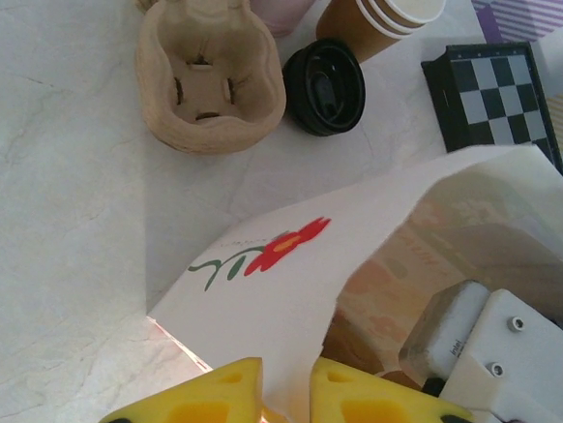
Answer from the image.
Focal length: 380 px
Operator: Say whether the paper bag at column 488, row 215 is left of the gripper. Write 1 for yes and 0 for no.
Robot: 0
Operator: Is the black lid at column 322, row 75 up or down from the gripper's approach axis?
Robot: up
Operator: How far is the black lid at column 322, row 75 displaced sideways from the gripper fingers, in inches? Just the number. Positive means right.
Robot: 1.7
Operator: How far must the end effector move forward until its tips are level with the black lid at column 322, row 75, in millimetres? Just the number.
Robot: 350
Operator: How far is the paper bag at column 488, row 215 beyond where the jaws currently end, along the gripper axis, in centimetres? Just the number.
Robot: 8.7
